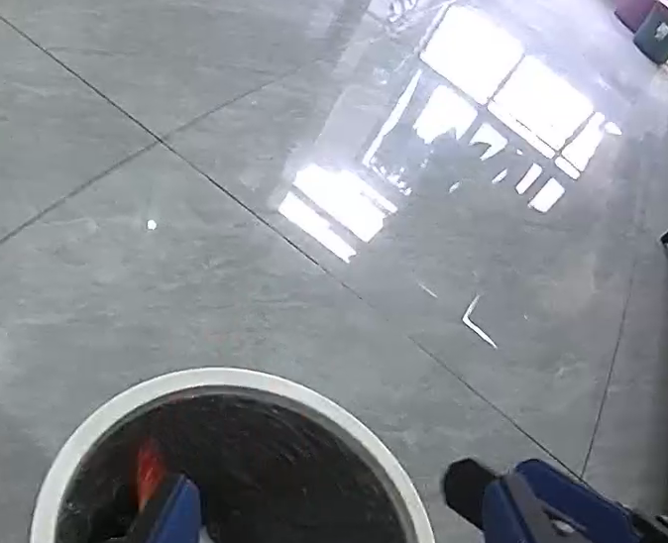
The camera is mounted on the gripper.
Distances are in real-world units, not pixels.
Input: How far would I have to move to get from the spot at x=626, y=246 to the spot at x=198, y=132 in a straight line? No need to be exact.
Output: 0.98 meters.
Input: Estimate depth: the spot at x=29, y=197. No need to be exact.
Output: 0.71 meters.
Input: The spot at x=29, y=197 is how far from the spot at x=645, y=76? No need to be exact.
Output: 2.67 meters.
